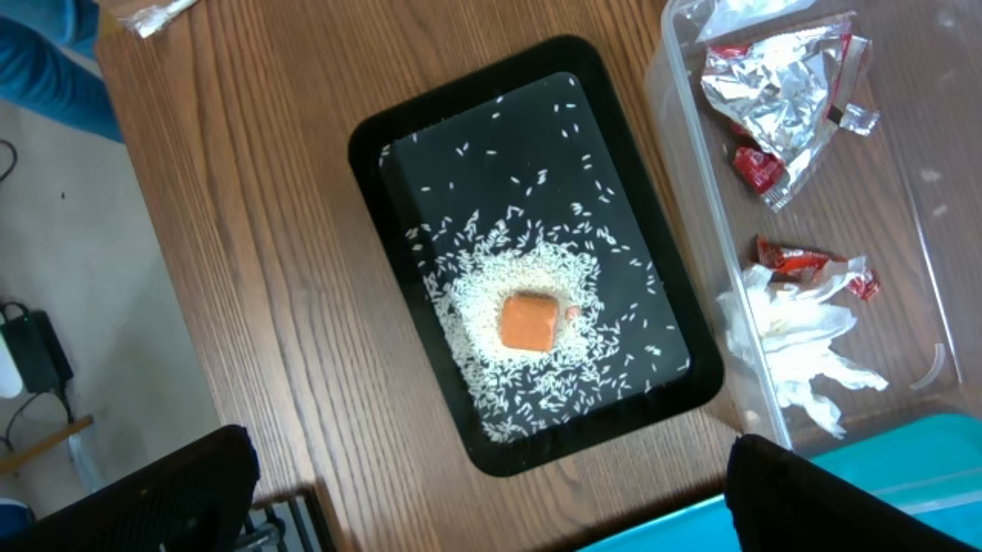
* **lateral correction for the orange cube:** Right 27 mm.
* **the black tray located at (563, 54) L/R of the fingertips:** Right.
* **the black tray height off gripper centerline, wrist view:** Up 59 mm.
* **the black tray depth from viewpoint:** 366 mm.
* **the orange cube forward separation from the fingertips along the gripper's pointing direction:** 237 mm.
